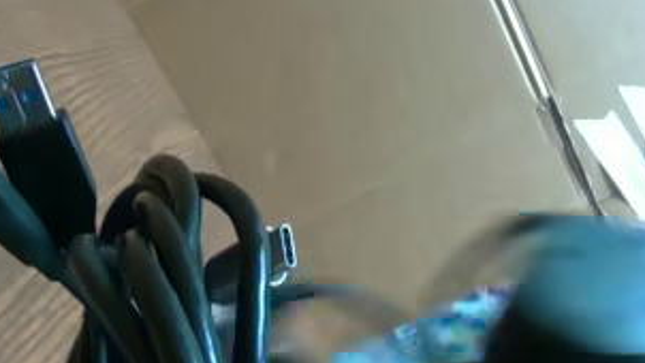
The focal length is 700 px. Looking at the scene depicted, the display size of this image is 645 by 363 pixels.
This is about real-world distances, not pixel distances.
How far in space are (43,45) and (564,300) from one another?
1.699 ft

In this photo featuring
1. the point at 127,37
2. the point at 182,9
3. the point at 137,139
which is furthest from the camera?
the point at 182,9

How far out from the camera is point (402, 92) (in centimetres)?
97.7

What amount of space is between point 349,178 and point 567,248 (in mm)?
763

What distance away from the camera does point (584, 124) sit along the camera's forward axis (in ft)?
3.293

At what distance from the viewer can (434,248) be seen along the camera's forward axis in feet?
3.381

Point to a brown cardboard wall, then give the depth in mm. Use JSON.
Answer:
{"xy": [374, 22], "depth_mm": 956}

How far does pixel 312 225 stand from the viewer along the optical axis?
1.018 m

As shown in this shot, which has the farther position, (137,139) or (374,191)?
(374,191)

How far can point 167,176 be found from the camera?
10.8 cm

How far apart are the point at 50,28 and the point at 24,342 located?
37.2cm

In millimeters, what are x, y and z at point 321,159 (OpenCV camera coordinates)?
(-4, -29, 993)

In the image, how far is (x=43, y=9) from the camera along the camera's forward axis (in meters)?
0.647

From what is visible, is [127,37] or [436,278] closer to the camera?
[127,37]

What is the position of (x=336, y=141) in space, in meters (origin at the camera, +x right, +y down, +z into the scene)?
(0.016, -0.053, 0.988)

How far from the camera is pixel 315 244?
3.363 ft

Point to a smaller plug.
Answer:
[289,257]

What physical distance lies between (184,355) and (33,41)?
57.2cm

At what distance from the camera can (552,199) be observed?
3.368 feet
